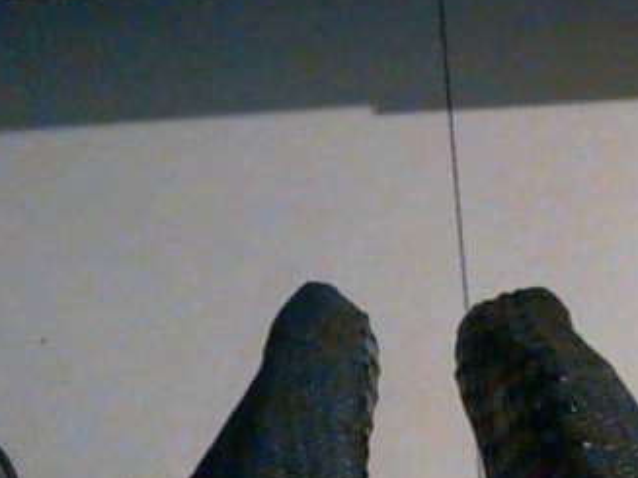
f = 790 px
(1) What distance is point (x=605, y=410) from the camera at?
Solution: From the lens, point (x=605, y=410) is about 6.9 centimetres away.
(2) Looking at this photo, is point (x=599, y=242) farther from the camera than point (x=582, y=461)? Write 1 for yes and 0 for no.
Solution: 1
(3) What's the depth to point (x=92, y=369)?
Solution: Judging by eye, point (x=92, y=369) is 67.1 centimetres from the camera.
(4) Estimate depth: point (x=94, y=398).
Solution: The distance between the lens and point (x=94, y=398) is 66.6 centimetres.
